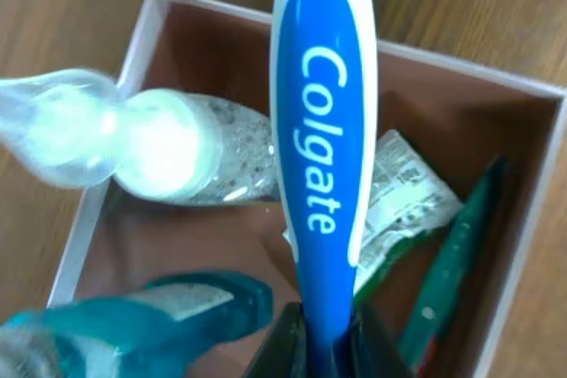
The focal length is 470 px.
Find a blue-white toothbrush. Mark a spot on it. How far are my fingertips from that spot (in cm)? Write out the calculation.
Where the fingertips would meet: at (328, 326), depth: about 9.5 cm
Blue-white toothbrush: at (324, 41), depth: about 6.2 cm
Forward = object depth - fingertip depth = 6.2 - 9.5 = -3.3 cm
Right of the fingertips: about 0.0 cm
Down from the fingertips: about -4.9 cm
Total distance = sqrt(forward^2 + right^2 + down^2) = sqrt((-3.3)^2 + 0.0^2 + (-4.9)^2) = 5.9 cm
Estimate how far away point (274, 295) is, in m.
0.289
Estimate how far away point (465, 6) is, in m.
0.273
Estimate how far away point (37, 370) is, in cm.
14.9
